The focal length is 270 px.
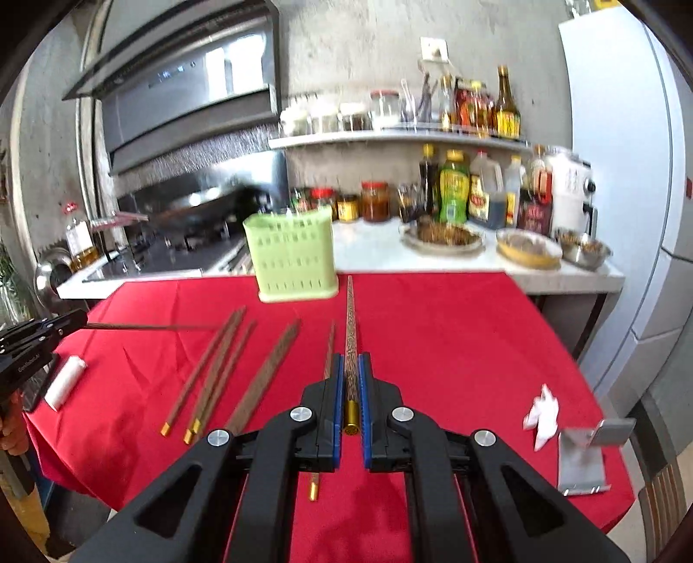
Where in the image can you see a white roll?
(65, 381)

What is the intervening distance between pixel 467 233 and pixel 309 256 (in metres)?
0.442

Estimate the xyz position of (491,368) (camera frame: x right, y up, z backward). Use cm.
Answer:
(17.4, -8.9, -28.6)

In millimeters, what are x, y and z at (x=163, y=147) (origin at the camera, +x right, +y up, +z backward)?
(-742, 590, -743)

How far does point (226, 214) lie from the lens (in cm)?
72.0

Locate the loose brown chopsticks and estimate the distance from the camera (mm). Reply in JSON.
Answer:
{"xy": [227, 370], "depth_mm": 308}

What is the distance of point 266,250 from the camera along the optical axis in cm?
40.7

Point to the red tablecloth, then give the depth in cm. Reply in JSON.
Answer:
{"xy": [455, 347], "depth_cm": 32.6}

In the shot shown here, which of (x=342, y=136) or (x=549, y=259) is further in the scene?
(x=342, y=136)

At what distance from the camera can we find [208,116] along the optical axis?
2.273ft

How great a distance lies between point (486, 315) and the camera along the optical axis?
14.87 inches

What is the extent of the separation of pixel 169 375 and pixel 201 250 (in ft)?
1.658

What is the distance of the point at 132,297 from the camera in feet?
1.630

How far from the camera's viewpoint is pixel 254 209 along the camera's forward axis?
0.910m

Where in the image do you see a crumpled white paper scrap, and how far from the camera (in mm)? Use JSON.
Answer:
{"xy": [542, 414], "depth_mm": 192}

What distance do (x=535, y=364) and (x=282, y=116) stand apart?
85.4 centimetres

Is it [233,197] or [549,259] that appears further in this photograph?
[233,197]

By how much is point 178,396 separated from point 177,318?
19.9cm

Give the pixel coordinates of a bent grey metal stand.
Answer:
[581, 459]

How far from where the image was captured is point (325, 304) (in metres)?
0.435

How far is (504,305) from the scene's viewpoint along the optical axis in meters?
0.394

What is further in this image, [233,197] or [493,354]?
[233,197]
